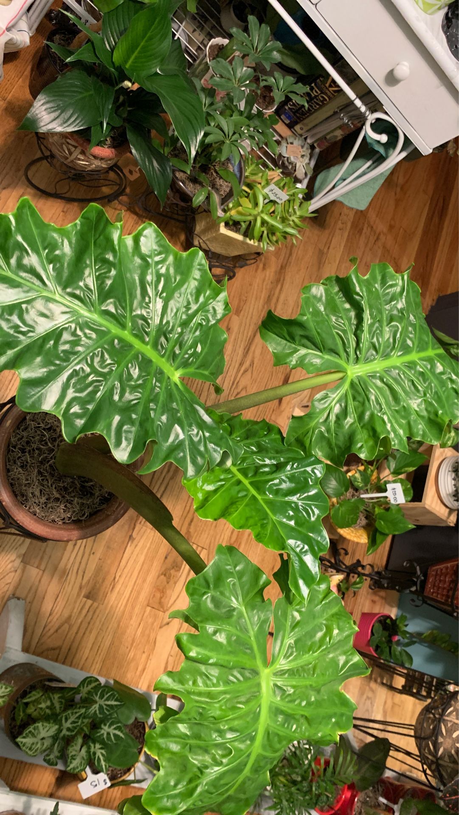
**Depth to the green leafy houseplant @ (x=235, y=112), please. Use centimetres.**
about 204 cm

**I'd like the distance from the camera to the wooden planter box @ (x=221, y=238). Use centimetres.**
about 221 cm

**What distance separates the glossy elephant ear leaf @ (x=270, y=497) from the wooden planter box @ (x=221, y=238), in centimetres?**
about 96 cm

